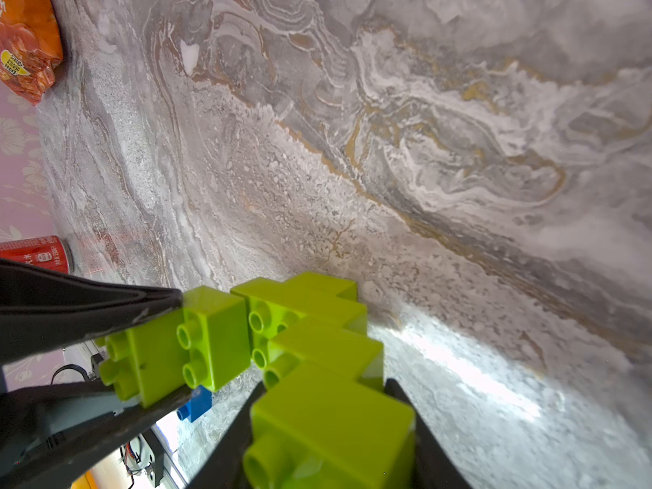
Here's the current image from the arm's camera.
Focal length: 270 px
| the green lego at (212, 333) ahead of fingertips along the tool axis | 1.8 cm |
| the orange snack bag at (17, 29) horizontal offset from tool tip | left 29.7 cm |
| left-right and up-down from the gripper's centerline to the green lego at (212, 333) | left 4.4 cm, up 0.9 cm |
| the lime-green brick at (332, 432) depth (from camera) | 5.9 cm |
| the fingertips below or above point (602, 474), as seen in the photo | above |
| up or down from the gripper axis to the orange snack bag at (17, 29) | up |
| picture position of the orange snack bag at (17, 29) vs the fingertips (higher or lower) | higher |
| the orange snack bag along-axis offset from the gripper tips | 25.4 cm |
